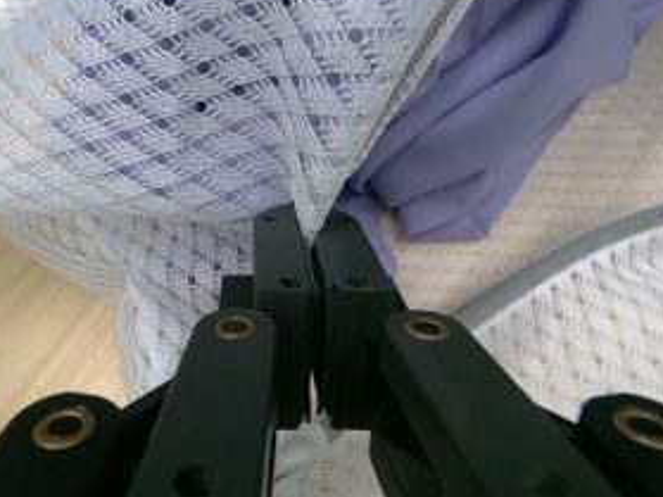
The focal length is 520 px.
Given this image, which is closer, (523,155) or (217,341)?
(217,341)

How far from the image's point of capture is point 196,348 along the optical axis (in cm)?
6.7

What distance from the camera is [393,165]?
154mm

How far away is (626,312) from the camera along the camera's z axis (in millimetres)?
155

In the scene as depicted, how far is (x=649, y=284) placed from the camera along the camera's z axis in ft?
0.522

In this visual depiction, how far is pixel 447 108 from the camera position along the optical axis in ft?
0.493

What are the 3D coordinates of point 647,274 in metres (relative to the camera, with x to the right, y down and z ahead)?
(0.090, 0.008, 0.160)

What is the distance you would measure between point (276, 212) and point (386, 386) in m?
0.044

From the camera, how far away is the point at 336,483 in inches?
5.37

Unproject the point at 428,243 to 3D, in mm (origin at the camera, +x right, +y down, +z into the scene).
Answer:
(30, -2, 170)

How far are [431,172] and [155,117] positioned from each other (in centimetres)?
8.6

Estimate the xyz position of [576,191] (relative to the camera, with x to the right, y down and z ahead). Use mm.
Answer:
(79, -19, 179)

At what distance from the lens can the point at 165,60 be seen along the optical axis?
0.093 m

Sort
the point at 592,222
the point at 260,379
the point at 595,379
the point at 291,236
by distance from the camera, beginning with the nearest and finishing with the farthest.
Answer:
the point at 260,379, the point at 291,236, the point at 595,379, the point at 592,222

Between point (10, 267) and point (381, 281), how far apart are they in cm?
15.2

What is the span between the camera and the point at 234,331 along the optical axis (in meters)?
0.072

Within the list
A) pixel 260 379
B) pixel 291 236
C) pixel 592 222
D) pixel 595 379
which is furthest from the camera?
pixel 592 222

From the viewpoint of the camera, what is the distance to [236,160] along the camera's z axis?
103 mm

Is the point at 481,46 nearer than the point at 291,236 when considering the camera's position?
No

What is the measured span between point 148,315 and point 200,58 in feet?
0.194
